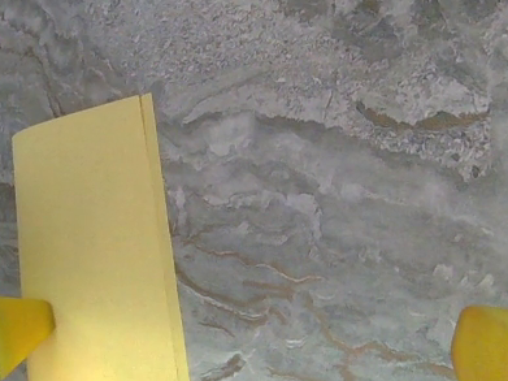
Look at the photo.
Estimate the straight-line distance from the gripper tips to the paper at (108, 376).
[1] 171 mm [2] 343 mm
1
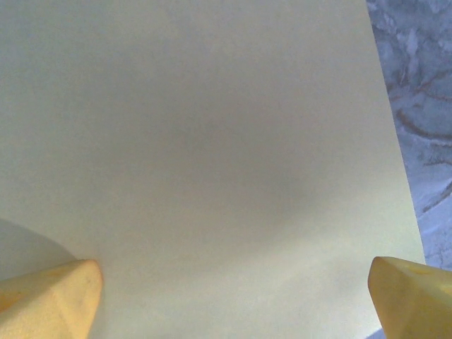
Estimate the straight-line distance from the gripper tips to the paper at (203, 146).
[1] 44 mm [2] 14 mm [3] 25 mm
1
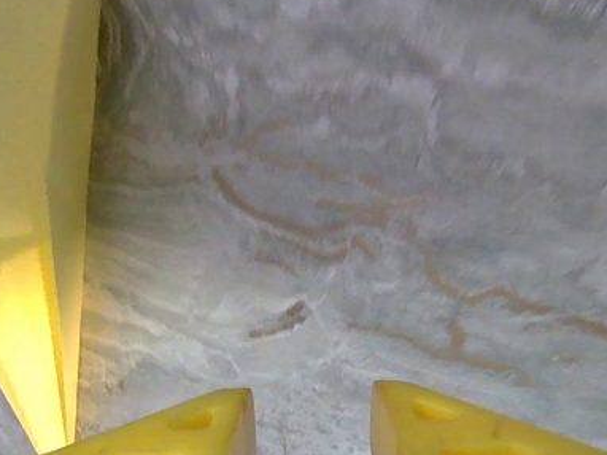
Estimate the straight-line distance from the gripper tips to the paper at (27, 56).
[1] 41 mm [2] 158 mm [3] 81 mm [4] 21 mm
2
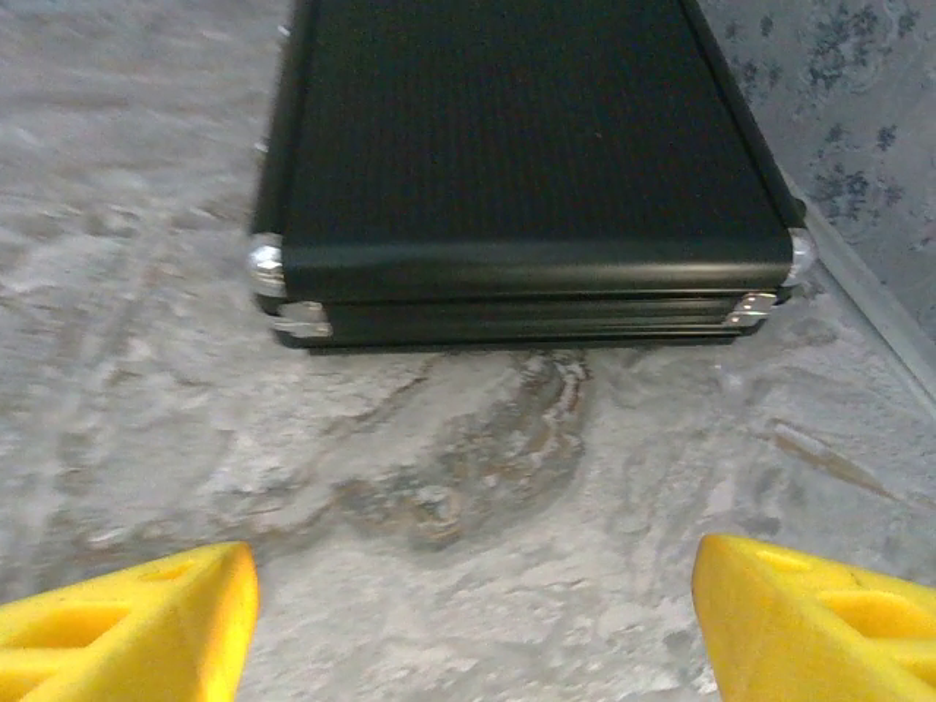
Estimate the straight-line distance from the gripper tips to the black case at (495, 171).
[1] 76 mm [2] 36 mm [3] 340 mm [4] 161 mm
4
